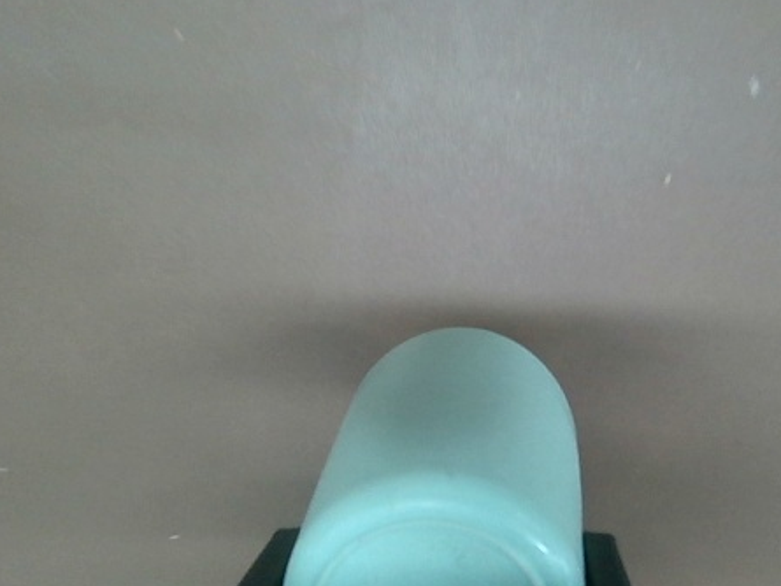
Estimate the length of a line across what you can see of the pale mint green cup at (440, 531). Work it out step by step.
True span: about 5.2 cm
Edge pixels: (301, 529), (580, 534)
Apparent span = sqrt((580 - 301)^2 + (534 - 529)^2) = 279 px
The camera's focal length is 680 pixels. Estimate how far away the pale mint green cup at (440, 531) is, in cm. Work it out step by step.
Depth = focal length * true span / apparent span = 680 * 5.2 / 279 = 12.7 cm
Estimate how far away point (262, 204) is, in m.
0.237
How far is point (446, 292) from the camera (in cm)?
24.0
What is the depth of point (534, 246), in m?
0.237
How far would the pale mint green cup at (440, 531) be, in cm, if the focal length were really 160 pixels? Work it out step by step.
Depth = focal length * true span / apparent span = 160 * 5.2 / 279 = 3.0 cm
